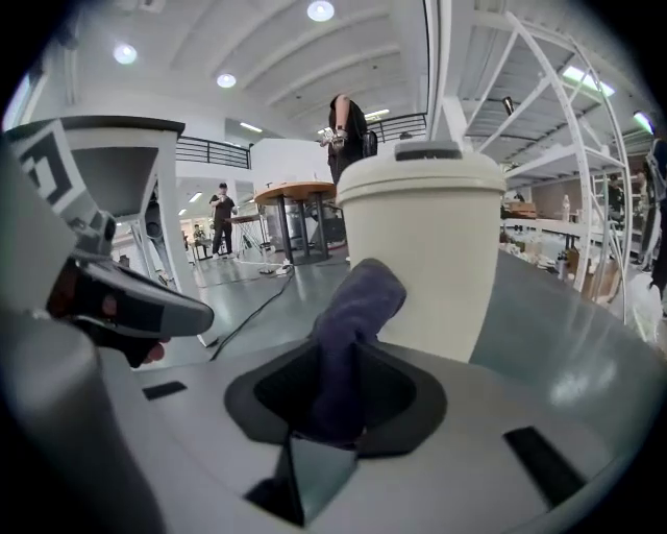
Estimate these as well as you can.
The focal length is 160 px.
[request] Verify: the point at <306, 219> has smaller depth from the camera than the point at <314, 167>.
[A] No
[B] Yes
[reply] B
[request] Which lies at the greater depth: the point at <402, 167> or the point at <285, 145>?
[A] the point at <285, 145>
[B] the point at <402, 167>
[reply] A
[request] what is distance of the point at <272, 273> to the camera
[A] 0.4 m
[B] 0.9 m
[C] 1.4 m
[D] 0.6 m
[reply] C
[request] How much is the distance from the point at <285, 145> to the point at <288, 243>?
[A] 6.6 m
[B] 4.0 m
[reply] B
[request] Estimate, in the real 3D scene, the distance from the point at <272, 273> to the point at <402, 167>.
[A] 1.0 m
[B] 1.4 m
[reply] B
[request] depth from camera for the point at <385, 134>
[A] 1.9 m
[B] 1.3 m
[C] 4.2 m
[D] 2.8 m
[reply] C
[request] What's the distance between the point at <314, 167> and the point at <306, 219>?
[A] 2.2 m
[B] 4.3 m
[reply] A
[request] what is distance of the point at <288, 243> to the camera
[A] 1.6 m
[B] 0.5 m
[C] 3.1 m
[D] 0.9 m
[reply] A
